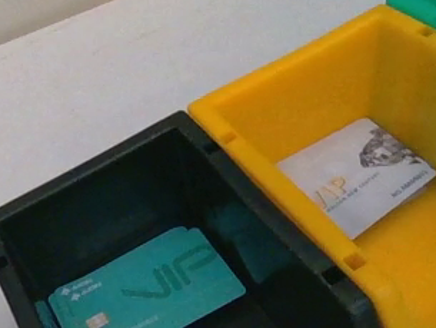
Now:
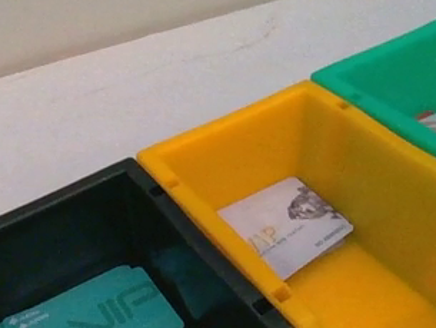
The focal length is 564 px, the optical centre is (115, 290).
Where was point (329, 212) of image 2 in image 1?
[408, 157]
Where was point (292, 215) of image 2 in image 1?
[364, 162]
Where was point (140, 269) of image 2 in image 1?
[197, 231]
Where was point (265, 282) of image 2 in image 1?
[334, 247]
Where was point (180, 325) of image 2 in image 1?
[242, 291]
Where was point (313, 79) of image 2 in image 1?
[390, 3]
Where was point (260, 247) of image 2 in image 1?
[329, 200]
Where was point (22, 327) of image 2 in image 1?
[74, 297]
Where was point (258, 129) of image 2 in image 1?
[324, 67]
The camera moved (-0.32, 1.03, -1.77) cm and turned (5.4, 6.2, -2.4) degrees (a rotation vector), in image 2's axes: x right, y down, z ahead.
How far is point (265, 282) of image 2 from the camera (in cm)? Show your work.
In image 1: (334, 247)
Lens distortion: small
Corrected for the turn = (334, 247) rotated by (-5.4, -6.2, 2.4) degrees = (266, 308)
Parallax in y = 308 − 282 = 26 px
Pixels from centre = 308 − 290 = 18 px
Depth = (focal length × move down − pixels from centre × move ahead) ÷ parallax = (564 × 1.03 − 18 × (-1.77)) ÷ 26 = (580.92 − (-31.86)) ÷ 26 = 612.78 ÷ 26 = 23.6 cm
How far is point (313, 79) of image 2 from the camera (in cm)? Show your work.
In image 1: (390, 3)
Lens distortion: small
Corrected for the turn = (390, 3) rotated by (-5.4, -6.2, 2.4) degrees = (318, 87)
Parallax in y = 87 − 79 = 8 px, too small to triangulate
Depth by eye ≈ 33.3 cm
